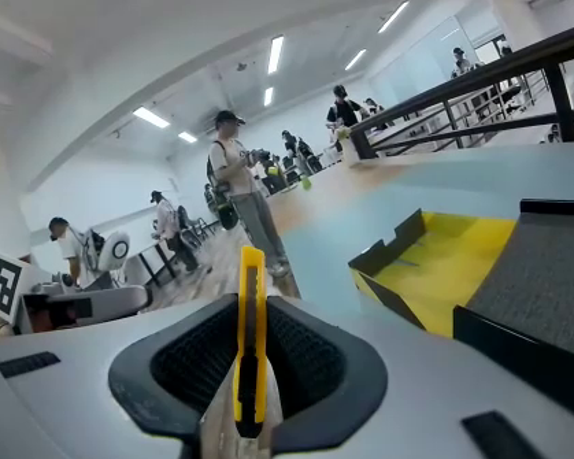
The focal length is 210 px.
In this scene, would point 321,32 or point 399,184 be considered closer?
point 399,184

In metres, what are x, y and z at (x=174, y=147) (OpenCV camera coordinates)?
(-2.900, -2.093, 4.563)

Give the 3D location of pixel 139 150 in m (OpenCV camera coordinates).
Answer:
(-3.361, -1.743, 3.731)

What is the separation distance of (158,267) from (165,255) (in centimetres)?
36.0

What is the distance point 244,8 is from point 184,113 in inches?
138.07

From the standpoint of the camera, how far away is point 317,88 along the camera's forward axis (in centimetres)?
479.8

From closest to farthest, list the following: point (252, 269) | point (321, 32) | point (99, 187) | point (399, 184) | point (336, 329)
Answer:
point (336, 329)
point (252, 269)
point (399, 184)
point (99, 187)
point (321, 32)

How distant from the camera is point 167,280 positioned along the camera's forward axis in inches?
133.26

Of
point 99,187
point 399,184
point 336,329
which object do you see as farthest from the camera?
point 99,187

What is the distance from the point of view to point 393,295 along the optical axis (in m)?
0.261

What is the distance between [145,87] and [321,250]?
1.916 m

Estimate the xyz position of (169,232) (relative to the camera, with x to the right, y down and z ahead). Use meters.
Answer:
(-1.853, 0.091, 2.965)

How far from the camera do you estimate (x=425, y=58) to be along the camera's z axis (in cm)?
331.1

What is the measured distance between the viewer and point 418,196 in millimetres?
546

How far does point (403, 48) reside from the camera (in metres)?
3.545

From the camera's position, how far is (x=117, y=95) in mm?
1192

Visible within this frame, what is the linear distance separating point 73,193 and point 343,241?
3.606 m

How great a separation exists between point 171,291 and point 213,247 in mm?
1489

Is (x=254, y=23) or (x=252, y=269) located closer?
(x=252, y=269)

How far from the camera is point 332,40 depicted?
3437mm

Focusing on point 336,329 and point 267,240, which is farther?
point 267,240

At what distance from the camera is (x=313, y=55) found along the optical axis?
3.781 meters

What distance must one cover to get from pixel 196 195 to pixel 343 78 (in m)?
5.170
